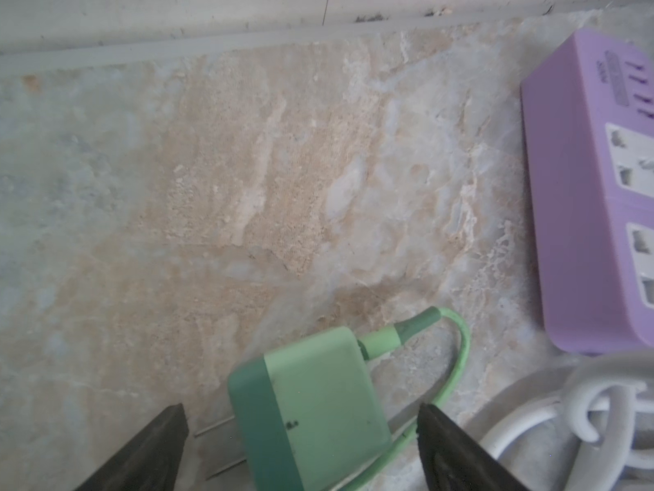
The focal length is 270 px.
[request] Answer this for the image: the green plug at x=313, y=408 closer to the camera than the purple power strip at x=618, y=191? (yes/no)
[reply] yes
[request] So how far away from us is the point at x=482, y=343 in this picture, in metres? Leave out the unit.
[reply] 0.138
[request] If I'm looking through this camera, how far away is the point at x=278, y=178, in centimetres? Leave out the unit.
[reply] 13.6
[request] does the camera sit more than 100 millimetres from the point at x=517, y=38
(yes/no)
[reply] yes
